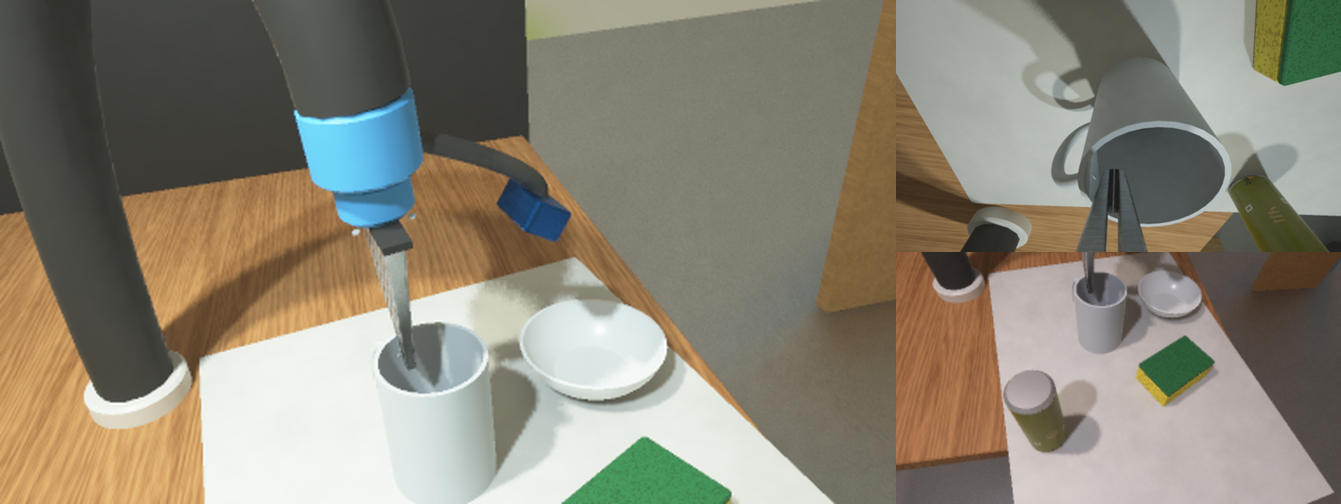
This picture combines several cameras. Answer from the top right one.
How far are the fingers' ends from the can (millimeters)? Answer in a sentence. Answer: The gap is 192 millimeters.
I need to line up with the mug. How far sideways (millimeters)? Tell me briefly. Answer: 31 millimeters right.
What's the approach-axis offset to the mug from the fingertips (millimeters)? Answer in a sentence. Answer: It's 43 millimeters.
